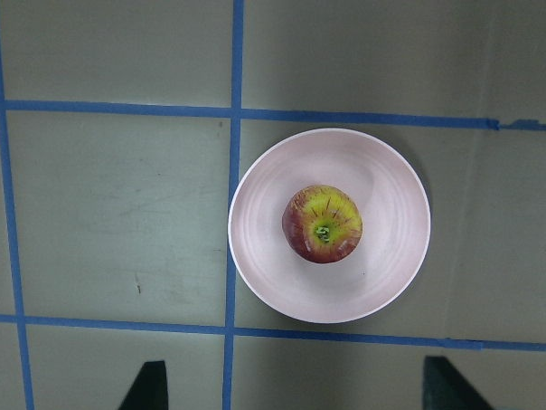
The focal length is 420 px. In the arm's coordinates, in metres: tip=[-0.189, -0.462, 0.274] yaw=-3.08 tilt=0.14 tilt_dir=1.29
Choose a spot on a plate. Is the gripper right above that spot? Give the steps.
Plate: at (345, 290)
Spot straight below the gripper: (284, 222)
Error right in the image ~ 0.067 m
Error up in the image ~ -0.087 m
Image right, in the arm's axes = (cos(yaw), sin(yaw)) = (cos(-3.08), sin(-3.08)) = (-0.998, -0.062)
Image up, in the arm's axes = (-sin(yaw), cos(yaw)) = (0.062, -0.998)
Move = error right * image right + error up * image up = 0.067 * (-0.998, -0.062) + (-0.087) * (0.062, -0.998) = (-0.072, 0.083) m
New position = tip + move = (-0.189, -0.462) + (-0.072, 0.083) = (-0.261, -0.379) m
Distance to move = sqrt((-0.072)**2 + 0.083**2) = 0.110 m
Lined up (within 0.02 m)? 0.110 >= 0.02, so no
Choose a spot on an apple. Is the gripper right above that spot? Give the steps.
Apple: at (322, 217)
Spot straight below the gripper: (284, 222)
Error right in the image ~ 0.033 m
Error up in the image ~ 0.008 m
Image right, in the arm's axes = (cos(yaw), sin(yaw)) = (cos(-3.08), sin(-3.08)) = (-0.998, -0.062)
Image up, in the arm's axes = (-sin(yaw), cos(yaw)) = (0.062, -0.998)
Move = error right * image right + error up * image up = 0.033 * (-0.998, -0.062) + 0.008 * (0.062, -0.998) = (-0.032, -0.010) m
New position = tip + move = (-0.189, -0.462) + (-0.032, -0.010) = (-0.221, -0.472) m
Distance to move = sqrt((-0.032)**2 + (-0.010)**2) = 0.034 m
Lined up (within 0.02 m)? 0.034 >= 0.02, so no
